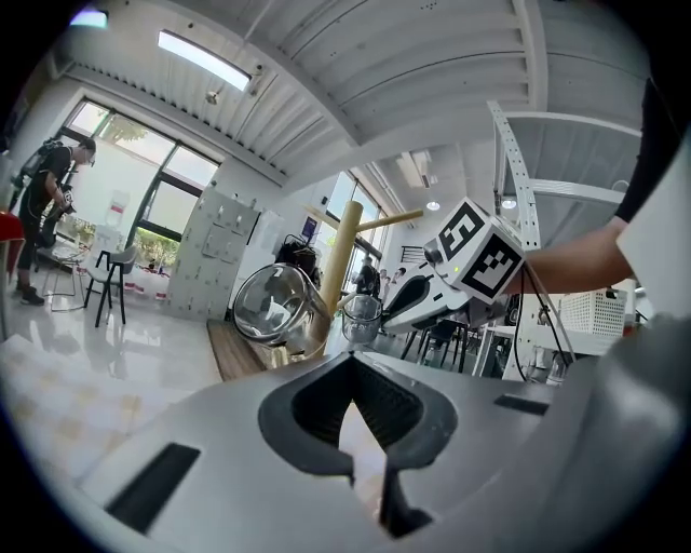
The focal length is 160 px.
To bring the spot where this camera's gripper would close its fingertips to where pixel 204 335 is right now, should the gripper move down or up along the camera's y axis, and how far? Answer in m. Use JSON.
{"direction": "down", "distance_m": 0.735}

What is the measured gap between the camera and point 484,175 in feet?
12.031

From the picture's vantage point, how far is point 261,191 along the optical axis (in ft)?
8.978

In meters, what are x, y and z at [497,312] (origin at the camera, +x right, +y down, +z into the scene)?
(0.173, 0.047, 0.148)

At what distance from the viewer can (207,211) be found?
5.855ft

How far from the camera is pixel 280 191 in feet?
9.917

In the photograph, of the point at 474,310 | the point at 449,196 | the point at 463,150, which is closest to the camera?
the point at 474,310

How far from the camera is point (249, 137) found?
6.503ft

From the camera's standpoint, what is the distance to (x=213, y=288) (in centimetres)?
197.2

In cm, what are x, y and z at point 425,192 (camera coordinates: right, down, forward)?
(297.3, -306.3, 555.3)

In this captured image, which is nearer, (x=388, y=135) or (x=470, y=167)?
(x=388, y=135)

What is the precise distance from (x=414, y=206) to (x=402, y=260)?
96.41 inches

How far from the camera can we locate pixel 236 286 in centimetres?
221.4

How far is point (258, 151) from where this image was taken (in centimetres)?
231.9

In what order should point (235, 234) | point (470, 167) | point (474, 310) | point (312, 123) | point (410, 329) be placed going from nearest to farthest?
point (474, 310) → point (410, 329) → point (312, 123) → point (235, 234) → point (470, 167)

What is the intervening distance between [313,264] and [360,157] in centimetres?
193.4

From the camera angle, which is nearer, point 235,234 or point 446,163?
point 235,234

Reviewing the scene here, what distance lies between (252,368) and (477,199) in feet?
24.831

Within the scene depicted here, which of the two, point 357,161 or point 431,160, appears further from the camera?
point 431,160

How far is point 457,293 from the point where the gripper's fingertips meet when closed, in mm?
115

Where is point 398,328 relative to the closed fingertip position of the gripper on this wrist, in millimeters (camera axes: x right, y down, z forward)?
(59, 22, 94)

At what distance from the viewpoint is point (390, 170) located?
16.182ft

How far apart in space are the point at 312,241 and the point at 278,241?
0.897m

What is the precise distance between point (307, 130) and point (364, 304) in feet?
8.630

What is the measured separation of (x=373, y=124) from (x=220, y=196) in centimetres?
227.4

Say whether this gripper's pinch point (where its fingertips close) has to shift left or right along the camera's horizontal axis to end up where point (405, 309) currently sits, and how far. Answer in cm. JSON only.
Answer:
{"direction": "right", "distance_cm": 6.6}

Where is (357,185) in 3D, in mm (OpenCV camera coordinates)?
(318, -2964, 5138)
